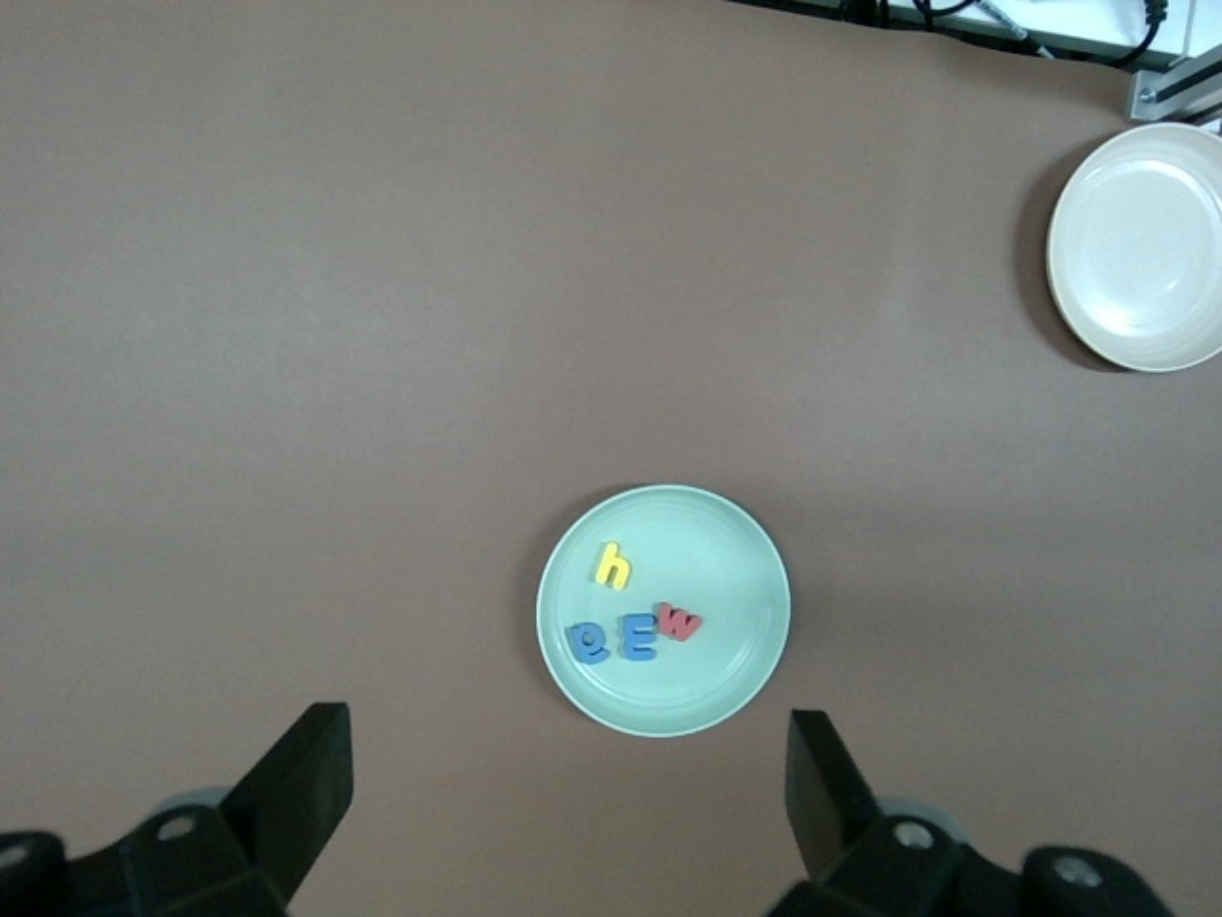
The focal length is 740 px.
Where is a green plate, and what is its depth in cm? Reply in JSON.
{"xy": [726, 554], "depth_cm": 59.6}
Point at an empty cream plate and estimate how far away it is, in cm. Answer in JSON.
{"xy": [1144, 249], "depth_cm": 61.6}
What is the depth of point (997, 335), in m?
0.62
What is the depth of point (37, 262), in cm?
53.6
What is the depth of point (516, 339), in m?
0.57
